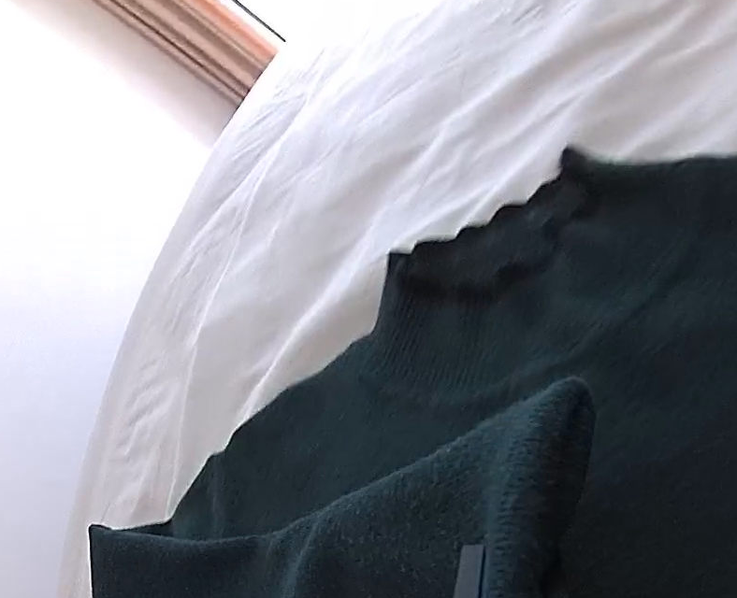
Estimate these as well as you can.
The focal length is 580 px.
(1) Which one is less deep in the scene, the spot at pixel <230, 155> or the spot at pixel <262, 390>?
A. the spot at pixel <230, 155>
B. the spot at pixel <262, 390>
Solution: B
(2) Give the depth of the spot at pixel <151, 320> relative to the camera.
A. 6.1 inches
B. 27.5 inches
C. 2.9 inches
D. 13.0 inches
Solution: B
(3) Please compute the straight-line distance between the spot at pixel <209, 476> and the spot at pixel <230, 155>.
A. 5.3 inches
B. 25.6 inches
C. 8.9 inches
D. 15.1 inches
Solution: B
